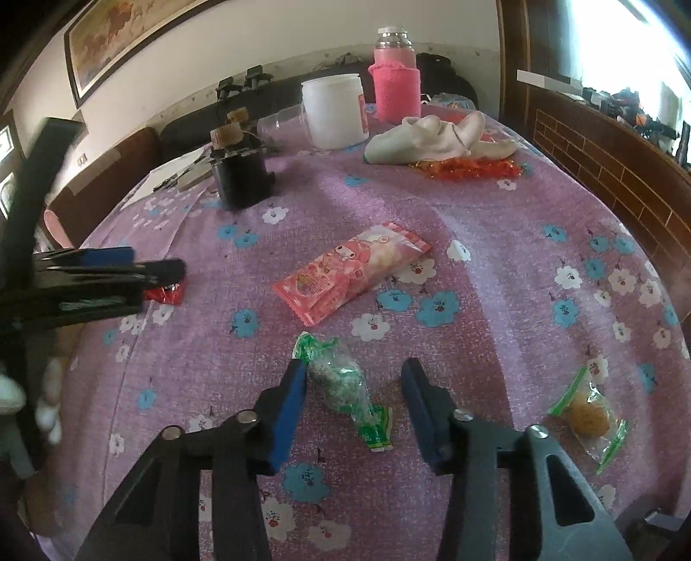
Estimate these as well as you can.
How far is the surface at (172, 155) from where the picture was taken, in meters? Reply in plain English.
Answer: Roughly 1.17 metres from the viewpoint.
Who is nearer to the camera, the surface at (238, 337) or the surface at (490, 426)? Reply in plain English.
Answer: Looks like the surface at (490, 426).
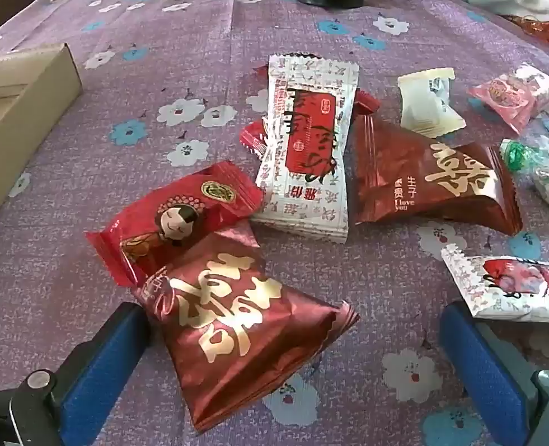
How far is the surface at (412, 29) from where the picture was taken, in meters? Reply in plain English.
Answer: Roughly 0.22 metres from the viewpoint.
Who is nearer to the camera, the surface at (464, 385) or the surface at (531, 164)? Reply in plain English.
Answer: Looks like the surface at (464, 385).
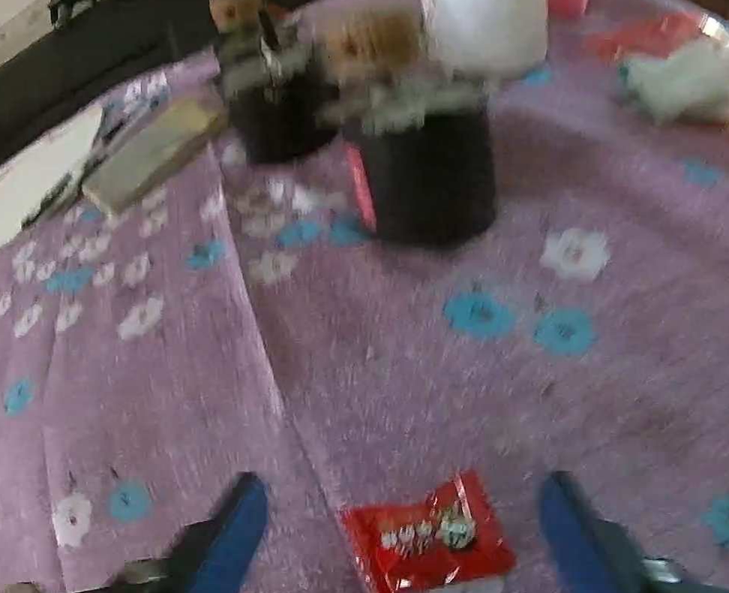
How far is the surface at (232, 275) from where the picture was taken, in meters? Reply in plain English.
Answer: Roughly 0.20 metres from the viewpoint.
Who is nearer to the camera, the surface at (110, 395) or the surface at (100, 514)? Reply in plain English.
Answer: Looks like the surface at (100, 514).
